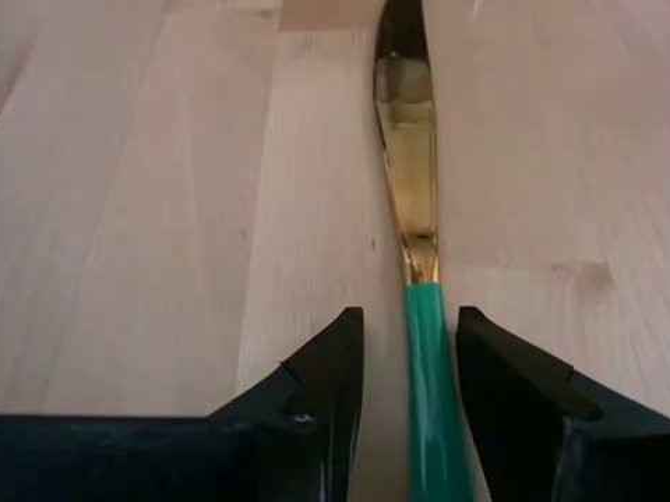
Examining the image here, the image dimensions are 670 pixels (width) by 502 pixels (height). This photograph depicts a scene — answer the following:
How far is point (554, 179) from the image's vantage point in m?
0.117

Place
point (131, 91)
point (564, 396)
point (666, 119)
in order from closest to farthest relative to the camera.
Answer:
point (564, 396), point (666, 119), point (131, 91)

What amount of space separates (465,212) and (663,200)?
5.0 cm

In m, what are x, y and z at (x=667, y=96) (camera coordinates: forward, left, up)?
(0.127, -0.097, 0.045)

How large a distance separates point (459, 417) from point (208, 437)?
0.073 meters

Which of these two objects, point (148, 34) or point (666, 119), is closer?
point (666, 119)

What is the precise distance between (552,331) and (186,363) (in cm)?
8.3

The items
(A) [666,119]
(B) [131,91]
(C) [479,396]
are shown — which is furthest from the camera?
(B) [131,91]

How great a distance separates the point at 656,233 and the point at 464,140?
0.054 metres

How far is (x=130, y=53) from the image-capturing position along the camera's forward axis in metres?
0.151

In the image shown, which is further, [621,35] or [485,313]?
[621,35]

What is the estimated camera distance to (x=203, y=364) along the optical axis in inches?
4.04

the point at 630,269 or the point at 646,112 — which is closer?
the point at 630,269

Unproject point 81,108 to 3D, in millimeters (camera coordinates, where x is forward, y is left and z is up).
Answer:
(142, 78, 44)

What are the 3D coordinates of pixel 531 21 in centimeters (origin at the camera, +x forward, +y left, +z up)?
(14.6, -6.5, 7.6)

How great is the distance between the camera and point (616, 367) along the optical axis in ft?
0.308

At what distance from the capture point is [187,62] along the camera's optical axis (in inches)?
5.83

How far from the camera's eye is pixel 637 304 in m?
0.099

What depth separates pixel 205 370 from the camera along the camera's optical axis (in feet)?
0.334

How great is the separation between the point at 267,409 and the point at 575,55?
14.1 cm

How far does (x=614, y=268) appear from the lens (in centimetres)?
10.3

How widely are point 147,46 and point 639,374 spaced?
0.169 meters

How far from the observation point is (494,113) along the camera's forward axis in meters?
0.130
